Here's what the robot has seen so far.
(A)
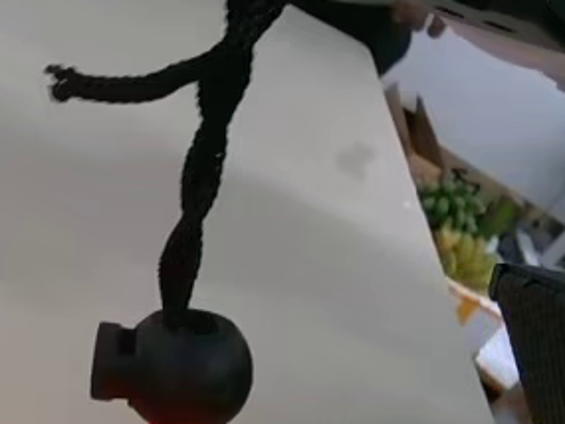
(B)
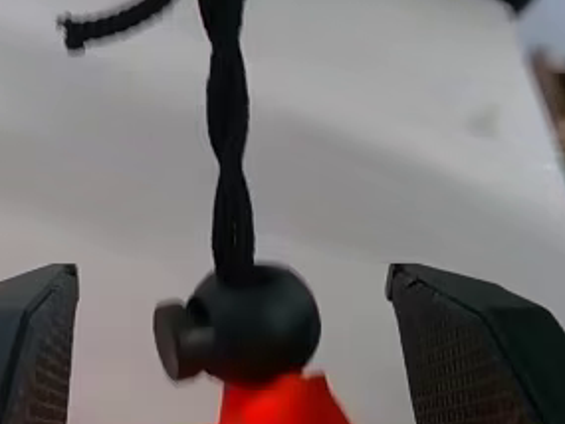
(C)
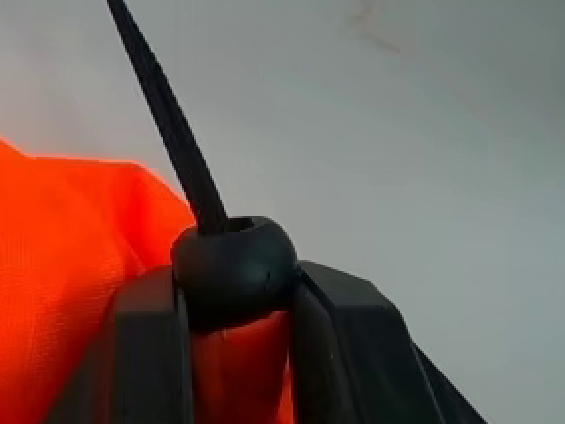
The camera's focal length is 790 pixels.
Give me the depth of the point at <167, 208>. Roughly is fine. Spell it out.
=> eleven centimetres
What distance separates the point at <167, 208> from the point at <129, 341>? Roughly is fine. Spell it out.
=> three centimetres
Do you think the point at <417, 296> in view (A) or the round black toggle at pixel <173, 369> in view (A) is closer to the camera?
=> the round black toggle at pixel <173, 369> in view (A)
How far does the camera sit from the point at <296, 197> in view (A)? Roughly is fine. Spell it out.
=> thirty-nine centimetres
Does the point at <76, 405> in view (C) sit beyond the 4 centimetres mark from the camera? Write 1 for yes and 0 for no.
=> 1
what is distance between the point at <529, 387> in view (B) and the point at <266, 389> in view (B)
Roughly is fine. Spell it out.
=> five centimetres
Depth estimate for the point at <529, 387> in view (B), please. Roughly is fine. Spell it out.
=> seven centimetres
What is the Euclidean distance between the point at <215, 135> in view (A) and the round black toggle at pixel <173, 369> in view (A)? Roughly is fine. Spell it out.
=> four centimetres
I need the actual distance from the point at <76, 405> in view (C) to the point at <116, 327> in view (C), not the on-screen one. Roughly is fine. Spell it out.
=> one centimetre
